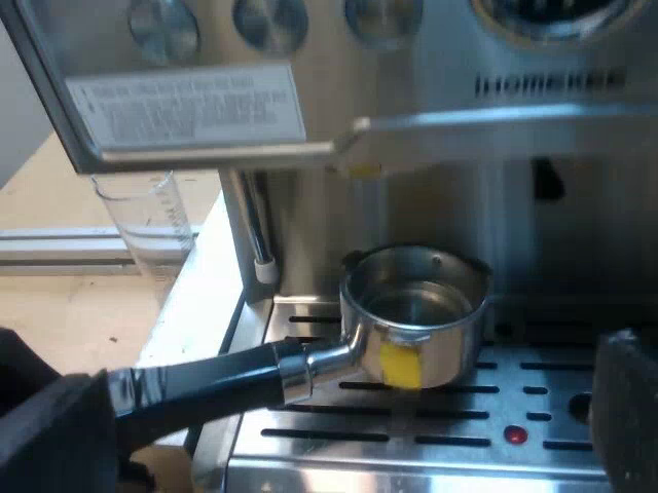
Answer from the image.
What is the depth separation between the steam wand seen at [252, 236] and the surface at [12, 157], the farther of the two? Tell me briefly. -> 34.6 cm behind.
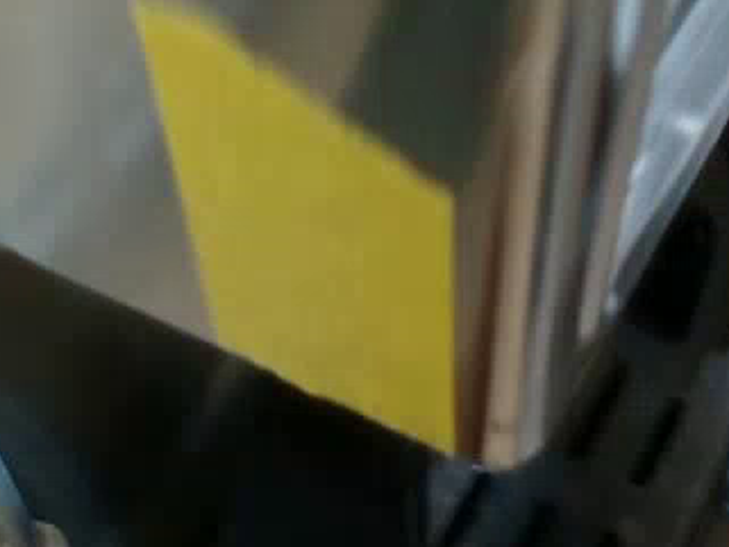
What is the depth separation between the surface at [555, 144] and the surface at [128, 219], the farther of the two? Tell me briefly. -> 3.0 cm behind.
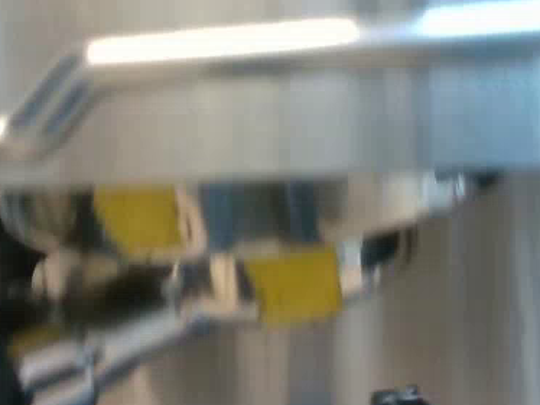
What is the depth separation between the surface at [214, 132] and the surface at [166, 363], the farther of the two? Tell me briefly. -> 13.9 cm behind.
